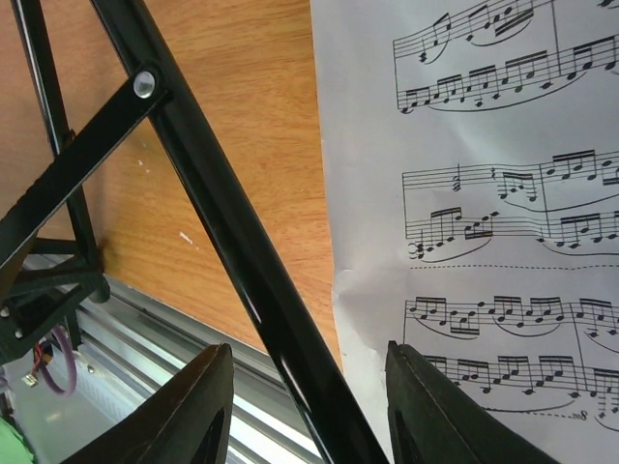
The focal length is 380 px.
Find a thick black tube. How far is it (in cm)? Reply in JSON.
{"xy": [344, 439], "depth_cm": 7.9}
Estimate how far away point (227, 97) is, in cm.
18.7
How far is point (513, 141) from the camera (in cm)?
11.2
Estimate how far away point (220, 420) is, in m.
0.087
